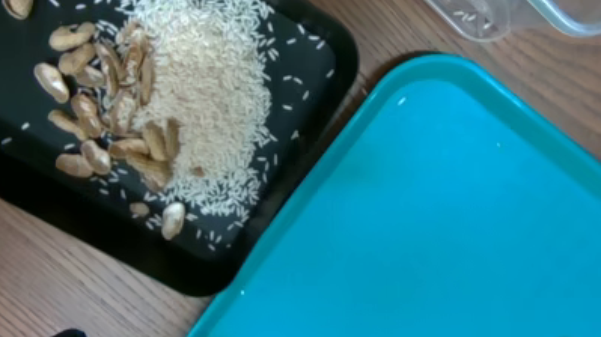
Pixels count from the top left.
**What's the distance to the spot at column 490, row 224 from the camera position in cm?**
33.0 centimetres

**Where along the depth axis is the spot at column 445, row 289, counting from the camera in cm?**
33.9 centimetres

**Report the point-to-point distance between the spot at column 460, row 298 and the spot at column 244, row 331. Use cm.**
15.5 centimetres

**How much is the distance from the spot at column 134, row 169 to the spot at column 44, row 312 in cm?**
12.5 centimetres

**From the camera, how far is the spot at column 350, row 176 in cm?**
32.4 centimetres

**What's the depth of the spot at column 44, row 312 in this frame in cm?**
34.4 centimetres

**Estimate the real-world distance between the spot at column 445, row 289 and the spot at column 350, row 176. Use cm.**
10.7 centimetres

